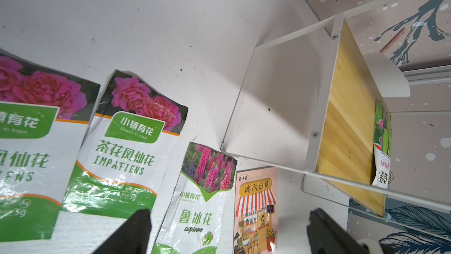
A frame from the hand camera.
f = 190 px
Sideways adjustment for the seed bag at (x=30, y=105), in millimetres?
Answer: left 184 millimetres
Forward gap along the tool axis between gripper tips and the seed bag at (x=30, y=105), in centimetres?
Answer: 9.4 centimetres
